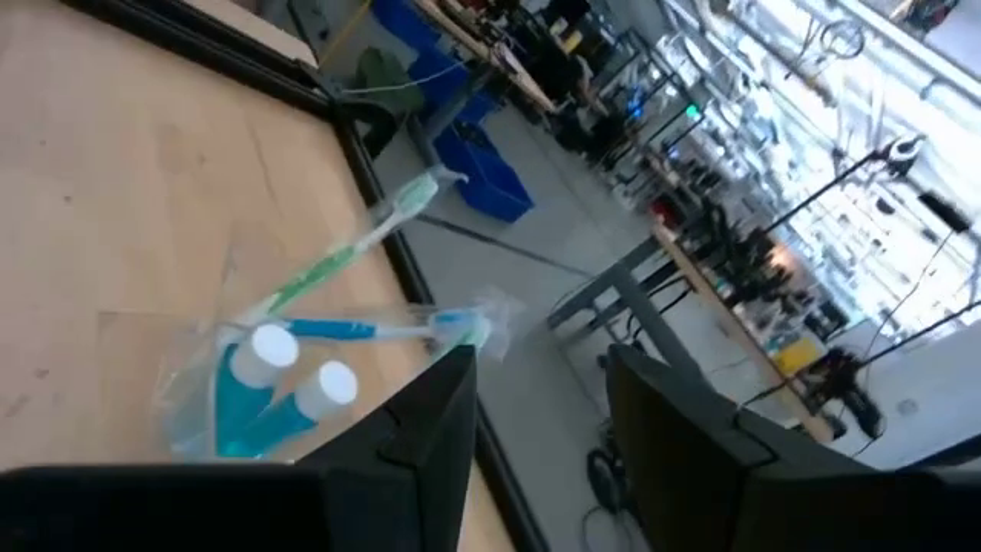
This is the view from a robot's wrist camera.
How far forward of the tool tip is the toothbrush at [414, 198], along the tool axis?
[A] 19.7cm [B] 29.7cm
A
Which direction, left or right, aligns the end effector with the toothbrush at [414, 198]?
[A] left [B] right
A
